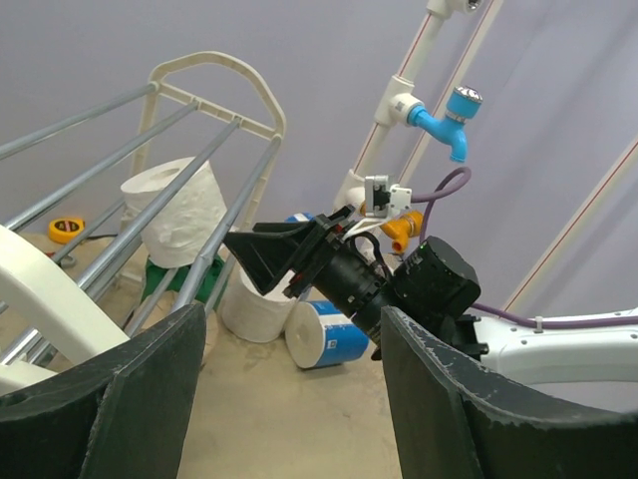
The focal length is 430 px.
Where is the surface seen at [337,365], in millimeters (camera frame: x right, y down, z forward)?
(33, 228, 777)

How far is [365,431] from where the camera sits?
0.682 m

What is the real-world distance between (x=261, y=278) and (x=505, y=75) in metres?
0.885

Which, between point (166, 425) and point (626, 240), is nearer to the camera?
point (166, 425)

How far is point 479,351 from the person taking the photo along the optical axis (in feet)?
1.318

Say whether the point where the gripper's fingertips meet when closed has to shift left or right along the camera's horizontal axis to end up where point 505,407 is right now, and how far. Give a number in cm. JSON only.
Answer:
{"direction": "right", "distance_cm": 3.7}

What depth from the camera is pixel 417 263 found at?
1.330 feet

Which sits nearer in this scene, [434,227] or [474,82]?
[474,82]

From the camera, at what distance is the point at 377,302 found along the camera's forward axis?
422 mm

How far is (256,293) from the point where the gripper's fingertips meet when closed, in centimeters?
55.1

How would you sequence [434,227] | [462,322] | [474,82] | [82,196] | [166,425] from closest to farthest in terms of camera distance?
[166,425], [462,322], [82,196], [474,82], [434,227]

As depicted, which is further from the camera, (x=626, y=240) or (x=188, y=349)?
(x=626, y=240)

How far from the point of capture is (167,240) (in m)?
0.496

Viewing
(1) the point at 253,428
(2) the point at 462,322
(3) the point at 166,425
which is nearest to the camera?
(3) the point at 166,425

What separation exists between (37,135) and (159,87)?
238 mm

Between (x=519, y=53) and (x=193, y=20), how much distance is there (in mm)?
753

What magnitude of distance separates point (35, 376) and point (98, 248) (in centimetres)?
65.1

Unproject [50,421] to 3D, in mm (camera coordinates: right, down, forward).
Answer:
(-38, 26, 60)

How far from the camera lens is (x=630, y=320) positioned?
40.9 centimetres

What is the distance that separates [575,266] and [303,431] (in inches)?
25.47

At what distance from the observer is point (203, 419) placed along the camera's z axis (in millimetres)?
586

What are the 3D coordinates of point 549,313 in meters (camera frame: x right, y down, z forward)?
(0.495, 0.160, 0.924)

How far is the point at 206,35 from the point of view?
0.691 meters

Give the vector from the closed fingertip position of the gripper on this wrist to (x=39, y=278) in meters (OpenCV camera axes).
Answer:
(-0.093, -0.011, 0.007)

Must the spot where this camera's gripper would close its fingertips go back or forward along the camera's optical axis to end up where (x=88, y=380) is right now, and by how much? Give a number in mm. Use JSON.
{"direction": "back", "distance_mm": 68}

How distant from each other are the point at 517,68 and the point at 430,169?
0.997 feet

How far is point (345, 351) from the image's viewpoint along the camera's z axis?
2.365ft
